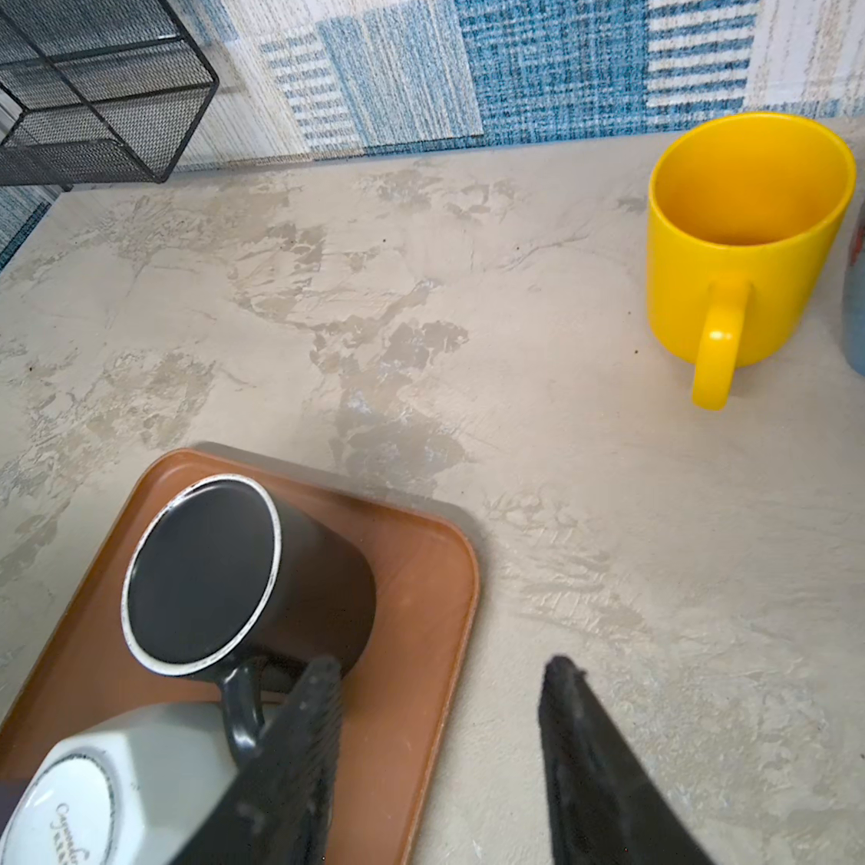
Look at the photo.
How much is the width of the yellow mug @ (x=753, y=179) (cm)? Answer in a sentence. From the image, the width of the yellow mug @ (x=753, y=179) is estimated at 7.9 centimeters.
farther from camera: the black mug @ (x=246, y=588) or the yellow mug @ (x=753, y=179)? Answer in a sentence. As for the black mug @ (x=246, y=588) and the yellow mug @ (x=753, y=179), the farther away is the yellow mug.
